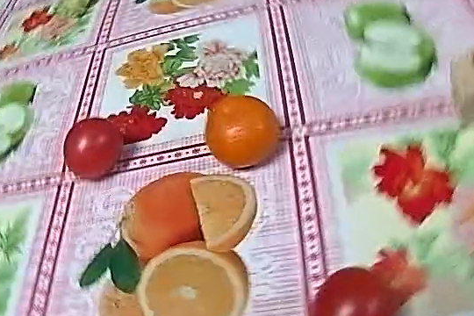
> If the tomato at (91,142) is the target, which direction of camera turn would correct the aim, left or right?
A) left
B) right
A
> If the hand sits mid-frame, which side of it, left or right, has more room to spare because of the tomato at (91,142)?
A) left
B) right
B
